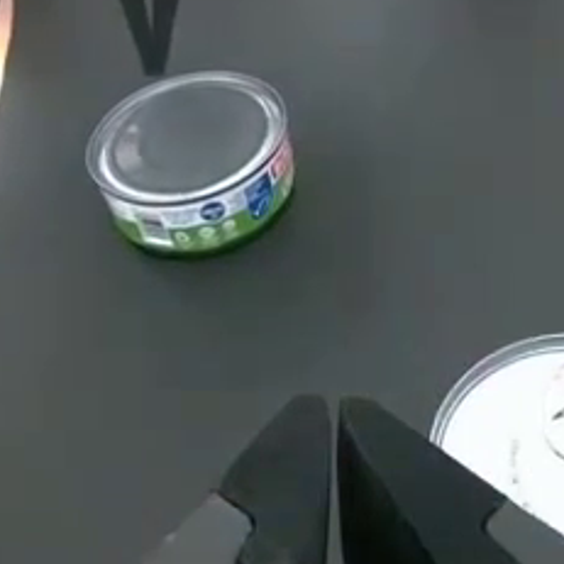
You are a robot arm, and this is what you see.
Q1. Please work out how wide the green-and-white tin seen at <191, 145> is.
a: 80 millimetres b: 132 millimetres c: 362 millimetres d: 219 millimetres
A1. a

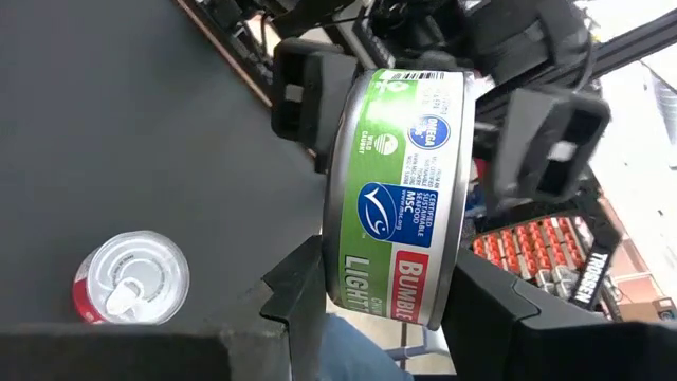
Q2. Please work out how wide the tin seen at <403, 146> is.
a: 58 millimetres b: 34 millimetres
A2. b

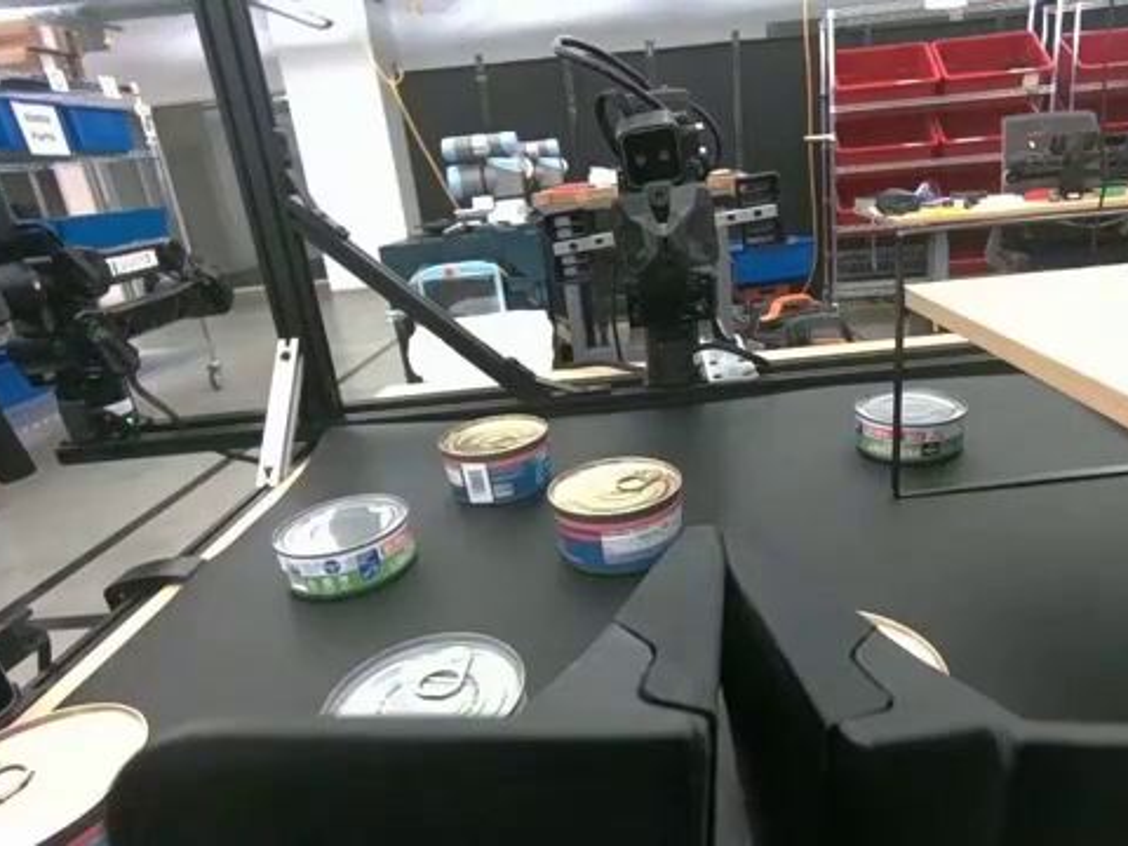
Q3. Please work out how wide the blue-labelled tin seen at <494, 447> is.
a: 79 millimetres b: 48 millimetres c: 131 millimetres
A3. a

